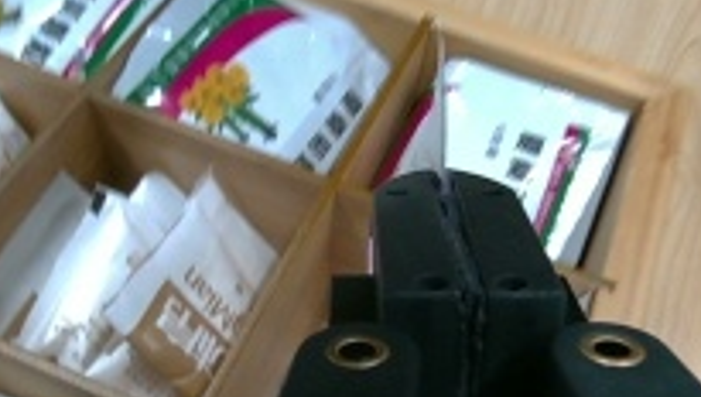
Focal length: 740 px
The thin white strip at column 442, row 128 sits 21.8 centimeters from the camera.
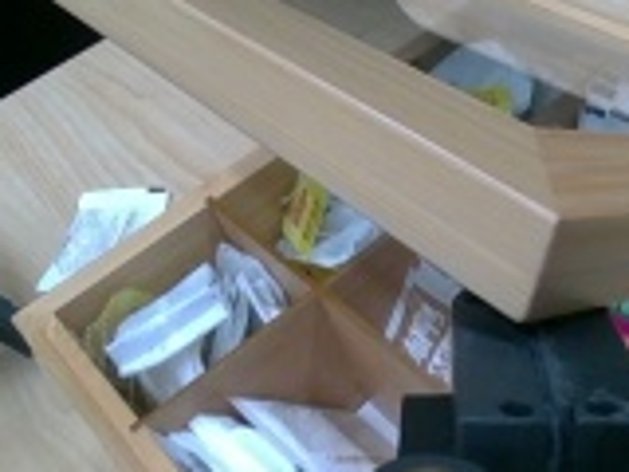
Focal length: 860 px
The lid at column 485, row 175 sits 8.9 centimeters from the camera.
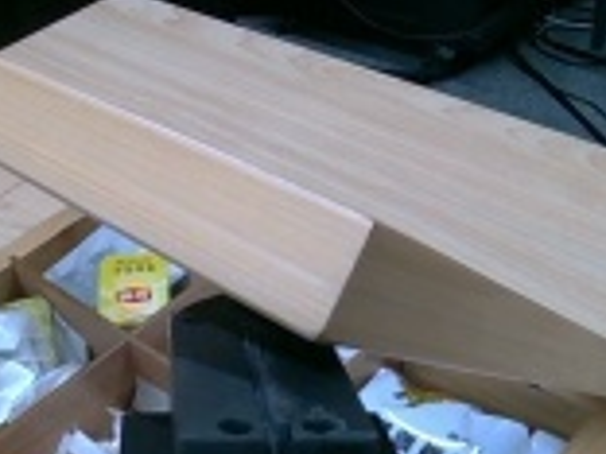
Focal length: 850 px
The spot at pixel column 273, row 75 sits 58.4 centimeters from the camera.
